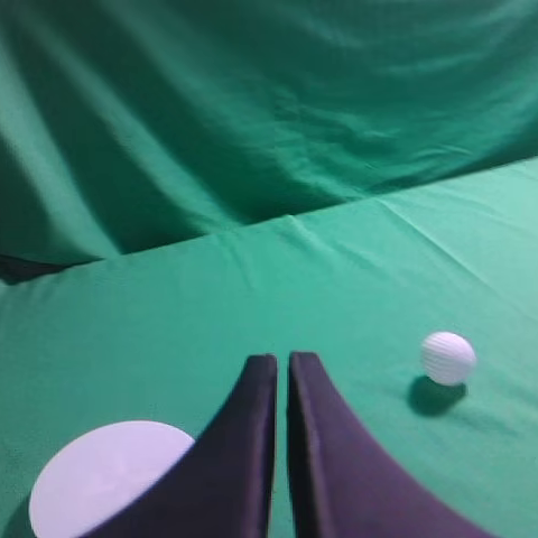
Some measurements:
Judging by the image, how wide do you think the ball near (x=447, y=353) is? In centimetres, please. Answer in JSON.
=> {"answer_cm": 3.8}
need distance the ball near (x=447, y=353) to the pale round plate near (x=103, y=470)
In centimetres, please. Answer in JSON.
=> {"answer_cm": 26.3}
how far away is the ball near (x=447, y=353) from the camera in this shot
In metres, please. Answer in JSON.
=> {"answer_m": 0.414}
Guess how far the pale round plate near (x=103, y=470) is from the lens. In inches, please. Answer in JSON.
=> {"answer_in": 15.5}
